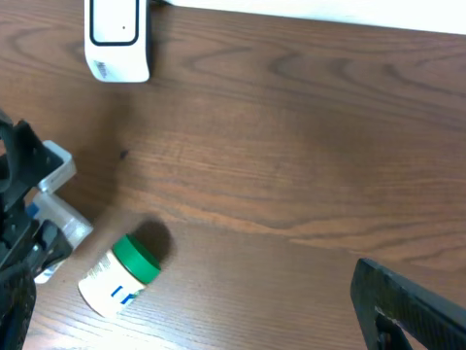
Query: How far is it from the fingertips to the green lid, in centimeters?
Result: 29.5
